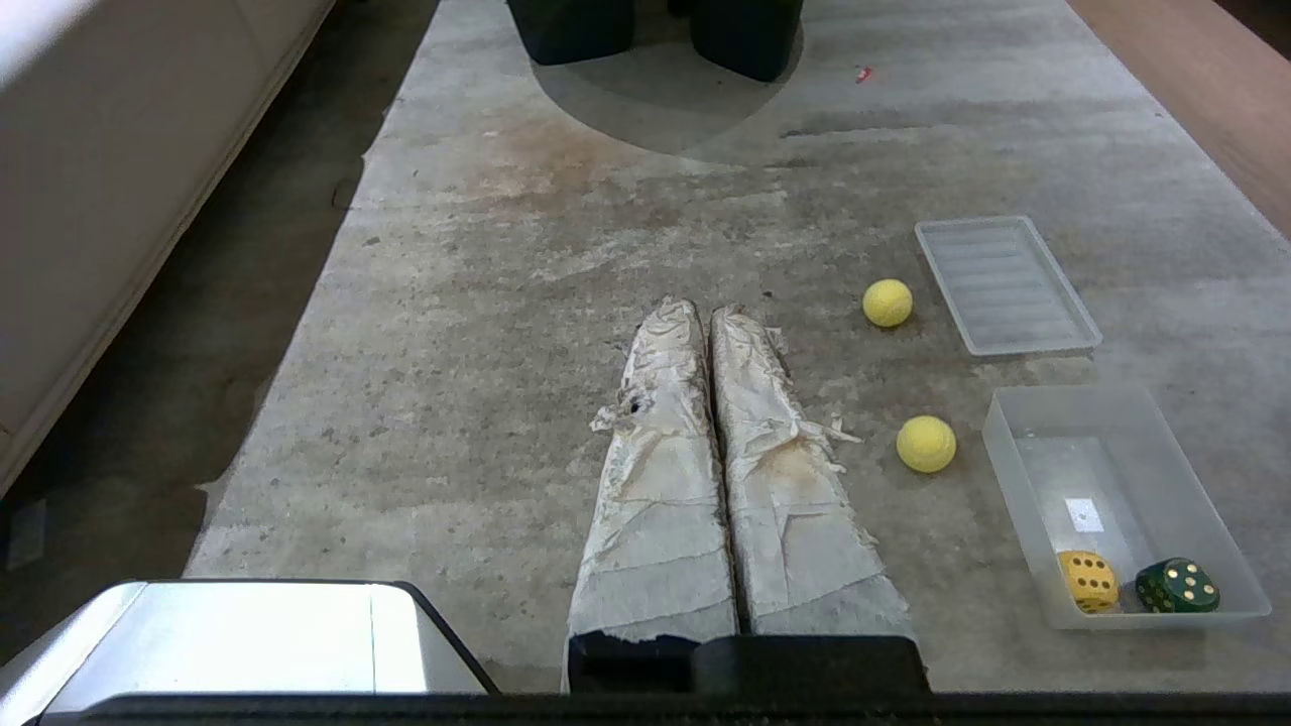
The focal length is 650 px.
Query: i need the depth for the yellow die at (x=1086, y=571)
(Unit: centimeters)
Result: 66.4 centimeters
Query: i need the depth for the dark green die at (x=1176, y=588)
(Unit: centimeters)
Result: 64.5 centimeters
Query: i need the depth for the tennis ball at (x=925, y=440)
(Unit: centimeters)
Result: 75.4 centimeters
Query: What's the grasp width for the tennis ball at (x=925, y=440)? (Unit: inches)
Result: 2.5 inches
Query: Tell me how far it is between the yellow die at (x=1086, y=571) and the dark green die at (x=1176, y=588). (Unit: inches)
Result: 3.1 inches
